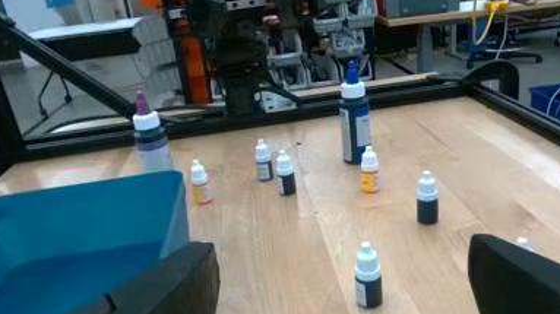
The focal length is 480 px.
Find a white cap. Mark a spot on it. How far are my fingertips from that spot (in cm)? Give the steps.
Where the fingertips would meet: pixel (348, 253), depth ~ 10.9 cm
White cap: pixel (367, 257), depth ~ 32.5 cm
Forward = object depth - fingertip depth = 32.5 - 10.9 = 21.6 cm
Right of the fingertips ~ 3.4 cm
Down from the fingertips ~ 3.9 cm
Total distance = sqrt(forward**2 + right**2 + down**2) = sqrt(21.6**2 + 3.4**2 + 3.9**2) = 22.2 cm
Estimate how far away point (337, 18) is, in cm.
220.3
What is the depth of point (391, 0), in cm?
222.0
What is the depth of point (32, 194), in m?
0.453
